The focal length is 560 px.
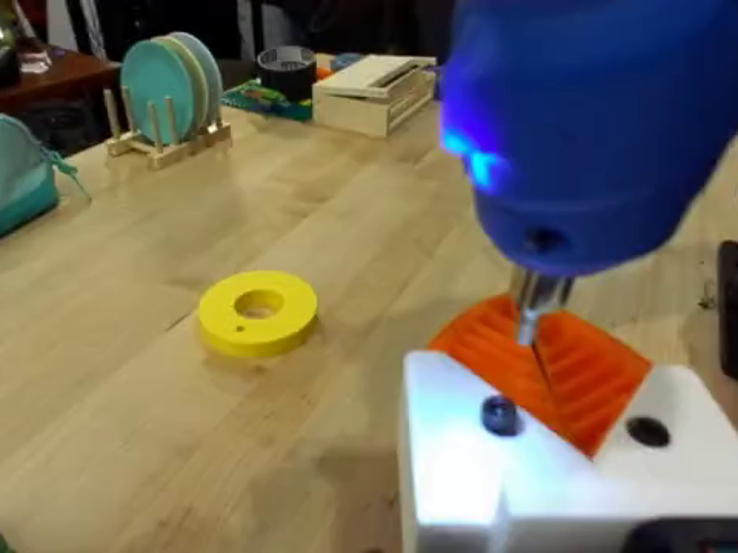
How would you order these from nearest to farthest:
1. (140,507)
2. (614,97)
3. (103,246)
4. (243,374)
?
(614,97) → (140,507) → (243,374) → (103,246)

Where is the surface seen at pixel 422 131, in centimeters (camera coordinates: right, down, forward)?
(7.3, -20.0, 77.1)

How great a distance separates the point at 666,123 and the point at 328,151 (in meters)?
0.653

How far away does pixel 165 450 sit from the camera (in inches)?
13.22

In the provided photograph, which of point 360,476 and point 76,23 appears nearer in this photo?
point 360,476

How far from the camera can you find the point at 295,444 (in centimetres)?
34.2

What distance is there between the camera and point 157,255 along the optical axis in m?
0.503

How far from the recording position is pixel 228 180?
0.630 metres

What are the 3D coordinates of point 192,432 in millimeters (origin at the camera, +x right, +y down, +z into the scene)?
(-109, 97, 348)

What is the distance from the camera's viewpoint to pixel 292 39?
1.840 metres

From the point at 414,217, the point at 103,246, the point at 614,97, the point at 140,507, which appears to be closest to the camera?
the point at 614,97

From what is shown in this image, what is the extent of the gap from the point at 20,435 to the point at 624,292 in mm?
462

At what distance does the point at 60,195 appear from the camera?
588 millimetres

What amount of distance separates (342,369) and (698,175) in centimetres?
33.2

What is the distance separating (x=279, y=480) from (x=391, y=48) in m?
1.388

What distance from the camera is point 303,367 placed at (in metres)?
0.395

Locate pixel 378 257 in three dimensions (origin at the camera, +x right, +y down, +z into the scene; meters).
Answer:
(0.009, -0.018, 0.514)

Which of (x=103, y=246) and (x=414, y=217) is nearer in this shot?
(x=103, y=246)

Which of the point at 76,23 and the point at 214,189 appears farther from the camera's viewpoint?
the point at 76,23

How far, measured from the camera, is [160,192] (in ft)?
1.973

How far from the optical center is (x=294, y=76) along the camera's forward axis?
0.784 metres

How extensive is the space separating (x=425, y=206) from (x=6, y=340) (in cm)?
39.0

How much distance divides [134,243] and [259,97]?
36.6 cm
